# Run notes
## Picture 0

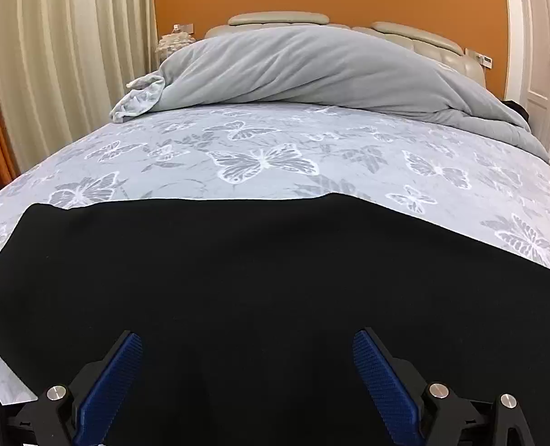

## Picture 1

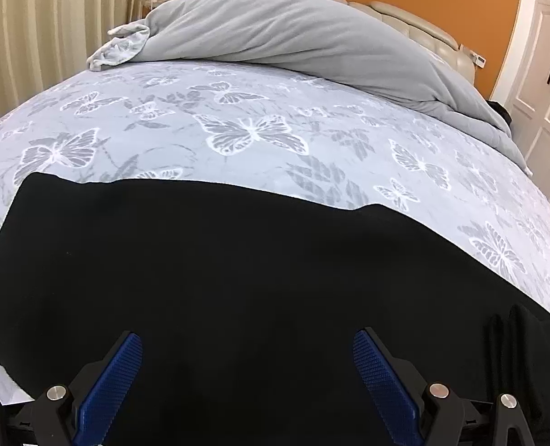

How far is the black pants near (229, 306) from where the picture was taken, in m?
Estimated at 0.160 m.
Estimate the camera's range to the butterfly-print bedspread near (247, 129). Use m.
The camera is 0.386 m from the butterfly-print bedspread near (247, 129).
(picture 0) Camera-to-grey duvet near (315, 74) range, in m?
Its depth is about 0.750 m.
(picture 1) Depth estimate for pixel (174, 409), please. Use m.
I'd estimate 0.113 m.
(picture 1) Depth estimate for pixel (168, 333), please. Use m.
Depth: 0.141 m.
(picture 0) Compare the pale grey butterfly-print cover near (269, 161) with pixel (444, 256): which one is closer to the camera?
Pixel (444, 256) is closer to the camera.
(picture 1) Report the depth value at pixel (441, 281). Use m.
Estimated at 0.213 m.
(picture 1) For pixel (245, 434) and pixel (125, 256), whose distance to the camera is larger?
Pixel (125, 256) is more distant.
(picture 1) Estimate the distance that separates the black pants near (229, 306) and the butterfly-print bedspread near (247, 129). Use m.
I get 0.291 m.
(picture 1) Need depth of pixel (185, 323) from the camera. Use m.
About 0.147 m from the camera.
